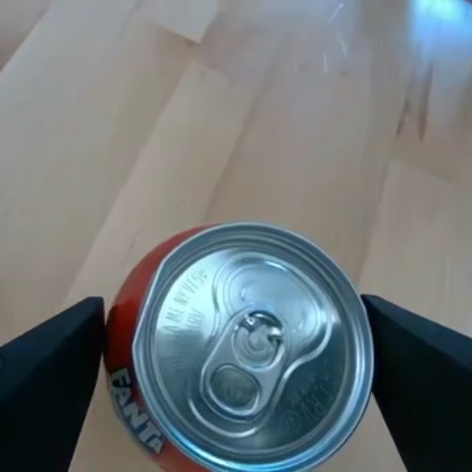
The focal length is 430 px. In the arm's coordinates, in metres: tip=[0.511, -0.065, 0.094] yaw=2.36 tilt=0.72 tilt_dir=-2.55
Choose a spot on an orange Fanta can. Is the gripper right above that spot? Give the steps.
Orange Fanta can: pixel (253, 348)
Spot straight below the gripper: (224, 314)
Gap right in the image ≈ 0.004 m
Gap up in the image ≈ -0.009 m
Image right, in the arm's axes = (cos(yaw), sin(yaw)) = (cos(2.36), sin(2.36)) = (-0.710, 0.704)
Image up, in the arm's axes = (-sin(yaw), cos(yaw)) = (-0.704, -0.710)
Move = gap right × image right + gap up × image up = 0.004 × (-0.710, 0.704) + (-0.009) × (-0.704, -0.710) = (0.003, 0.009) m
New position = tip + move = (0.511, -0.065) + (0.003, 0.009) = (0.514, -0.056) m
Length of the move = √(0.003² + 0.009²) = 0.009 m
Lined up (within 0.02 m)? 0.009 < 0.02, so yes
